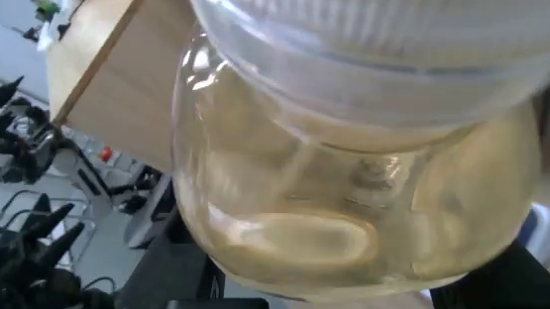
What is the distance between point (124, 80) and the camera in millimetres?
654

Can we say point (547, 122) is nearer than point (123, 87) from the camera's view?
Yes

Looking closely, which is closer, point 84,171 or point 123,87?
point 123,87

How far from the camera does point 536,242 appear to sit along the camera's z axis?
10.08 inches

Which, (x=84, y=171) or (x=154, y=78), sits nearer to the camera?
(x=154, y=78)

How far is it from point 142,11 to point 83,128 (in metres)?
0.252

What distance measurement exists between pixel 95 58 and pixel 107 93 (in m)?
0.067

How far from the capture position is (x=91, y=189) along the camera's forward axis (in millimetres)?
1773

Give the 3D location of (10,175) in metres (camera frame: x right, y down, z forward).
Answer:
(-1.105, 0.090, 1.381)

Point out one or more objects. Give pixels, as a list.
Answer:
- bottle [356, 181]

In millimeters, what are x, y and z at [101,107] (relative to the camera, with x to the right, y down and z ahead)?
(-342, -93, 650)

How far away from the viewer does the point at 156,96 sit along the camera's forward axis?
2.277 ft

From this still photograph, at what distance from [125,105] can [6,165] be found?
3.511 ft

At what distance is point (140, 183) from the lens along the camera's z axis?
6.472 ft

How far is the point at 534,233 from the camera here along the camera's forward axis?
26.0 centimetres

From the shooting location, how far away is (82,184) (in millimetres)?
1728

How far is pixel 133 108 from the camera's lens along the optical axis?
0.680 metres

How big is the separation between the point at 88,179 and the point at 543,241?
1.928 meters
